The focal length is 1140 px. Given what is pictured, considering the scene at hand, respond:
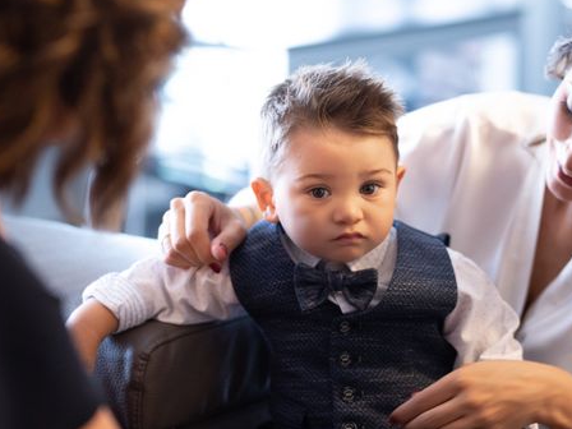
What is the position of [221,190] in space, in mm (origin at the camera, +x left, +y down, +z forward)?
(203, -74, 3585)

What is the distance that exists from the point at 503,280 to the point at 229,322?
0.43 meters

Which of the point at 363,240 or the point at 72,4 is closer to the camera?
the point at 72,4

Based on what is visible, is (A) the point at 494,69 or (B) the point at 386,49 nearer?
(B) the point at 386,49

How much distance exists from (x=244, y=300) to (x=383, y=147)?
273mm

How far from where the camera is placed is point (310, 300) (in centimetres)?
141

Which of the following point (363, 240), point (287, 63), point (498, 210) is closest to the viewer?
point (363, 240)

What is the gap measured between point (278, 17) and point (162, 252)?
2.07 meters

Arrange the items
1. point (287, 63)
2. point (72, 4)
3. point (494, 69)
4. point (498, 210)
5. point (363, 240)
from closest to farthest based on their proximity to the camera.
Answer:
point (72, 4) < point (363, 240) < point (498, 210) < point (287, 63) < point (494, 69)

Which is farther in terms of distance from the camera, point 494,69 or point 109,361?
point 494,69

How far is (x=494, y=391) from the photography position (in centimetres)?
137

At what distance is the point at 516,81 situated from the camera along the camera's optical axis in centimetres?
427

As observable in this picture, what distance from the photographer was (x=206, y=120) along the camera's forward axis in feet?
11.5

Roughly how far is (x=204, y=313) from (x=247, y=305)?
2.6 inches

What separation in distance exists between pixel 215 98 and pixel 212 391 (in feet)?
6.36

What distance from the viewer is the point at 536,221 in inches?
66.7

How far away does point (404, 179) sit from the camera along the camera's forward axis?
5.82ft

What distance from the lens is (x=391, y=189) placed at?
4.64 ft

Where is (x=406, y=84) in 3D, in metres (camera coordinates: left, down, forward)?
(-0.44, -0.48, 4.15)

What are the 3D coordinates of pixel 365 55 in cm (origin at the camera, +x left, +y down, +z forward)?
(-24, -47, 334)

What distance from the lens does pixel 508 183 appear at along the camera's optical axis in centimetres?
174

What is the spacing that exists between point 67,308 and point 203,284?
0.93 ft

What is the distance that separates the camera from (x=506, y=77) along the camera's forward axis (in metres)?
4.24
